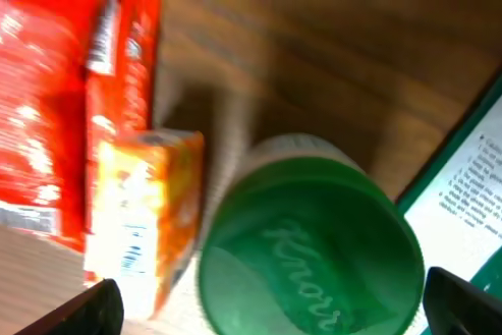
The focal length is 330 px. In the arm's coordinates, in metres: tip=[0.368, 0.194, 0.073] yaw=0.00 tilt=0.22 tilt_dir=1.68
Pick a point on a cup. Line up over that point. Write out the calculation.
Cup: pixel (310, 267)
Where the gripper would land: (264, 301)
Offset right in the picture ≈ 0.013 m
Offset up in the picture ≈ 0.011 m
Picture right, in the arm's axes = (cos(yaw), sin(yaw)) = (cos(0.00), sin(0.00)) = (1.000, 0.000)
Picture up, in the arm's axes = (-sin(yaw), cos(yaw)) = (0.000, 1.000)
Move = offset right × picture right + offset up × picture up = 0.013 × (1.000, 0.000) + 0.011 × (0.000, 1.000) = (0.013, 0.011) m
Target = tip + move = (0.368, 0.194) + (0.013, 0.011) = (0.381, 0.205) m
Distance to move = √(0.013² + 0.011²) = 0.017 m
Lined up to begin with (within 0.02 m)? 0.017 < 0.02, so yes
